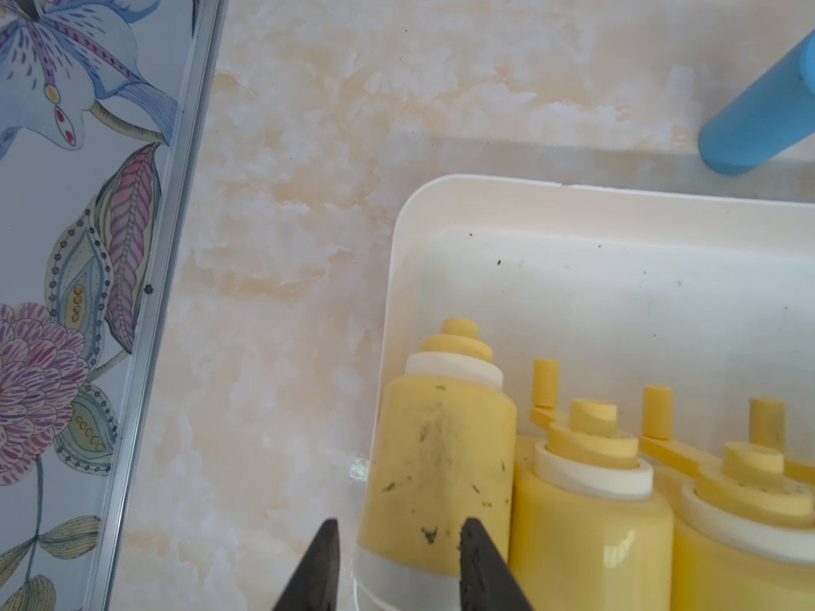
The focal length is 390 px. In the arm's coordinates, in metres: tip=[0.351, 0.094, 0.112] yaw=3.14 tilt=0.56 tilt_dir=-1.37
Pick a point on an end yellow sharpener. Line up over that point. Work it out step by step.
End yellow sharpener: at (438, 453)
Spot straight below the gripper: (411, 514)
Gap right in the picture ≈ 0.008 m
Gap up in the picture ≈ 0.016 m
Picture right, in the arm's axes = (cos(yaw), sin(yaw)) = (cos(3.14), sin(3.14)) = (-1.000, 0.002)
Picture up, in the arm's axes = (-sin(yaw), cos(yaw)) = (-0.002, -1.000)
Move = gap right × picture right + gap up × picture up = 0.008 × (-1.000, 0.002) + 0.016 × (-0.002, -1.000) = (-0.008, -0.016) m
Goal = tip + move = (0.351, 0.094) + (-0.008, -0.016) = (0.343, 0.078) m
Length of the move = √((-0.008)² + (-0.016)²) = 0.018 m
Lined up before the move (within 0.02 m)? 0.018 < 0.02, so yes
